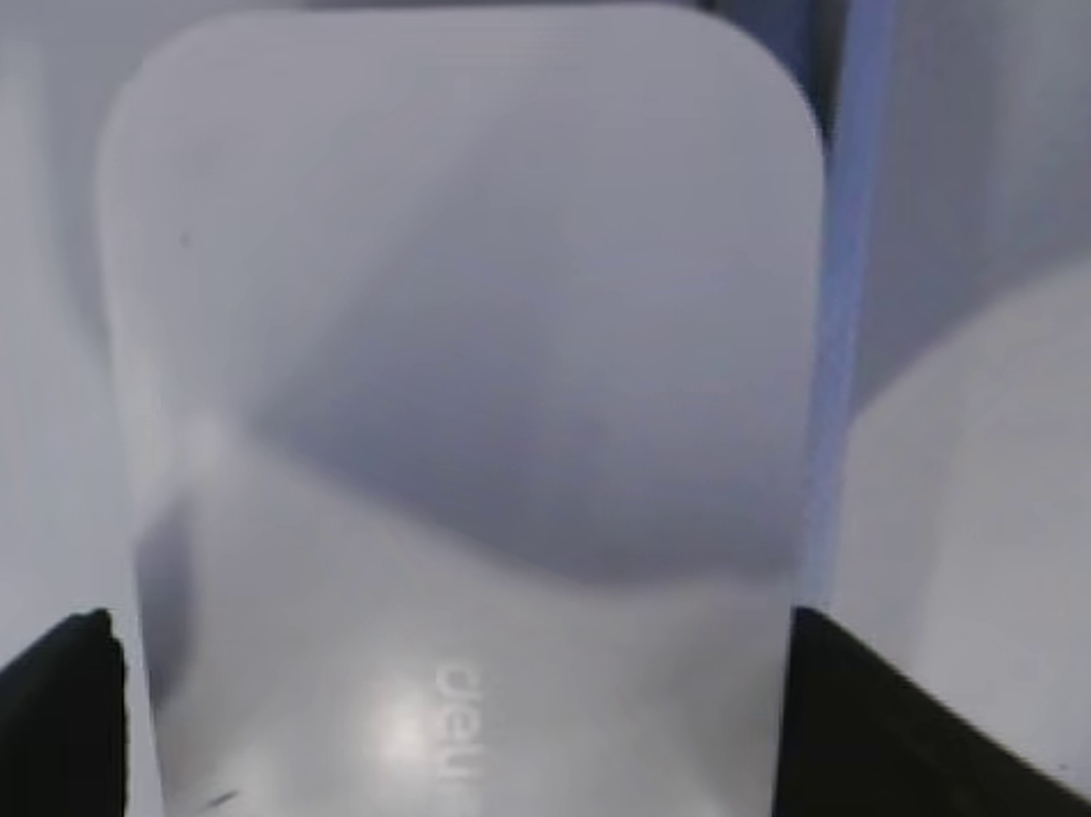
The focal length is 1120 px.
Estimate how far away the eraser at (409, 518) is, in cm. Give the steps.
Physical size ≈ 6.2 cm
Endpoints: (138, 518), (800, 518)
Size in the image = 800 - 138 = 662 px
Depth = focal length * physical size / size in the image = 1120 * 6.2 / 662 = 10.5 cm
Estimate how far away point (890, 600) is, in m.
0.153
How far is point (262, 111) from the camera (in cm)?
9.9
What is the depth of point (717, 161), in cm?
9.8
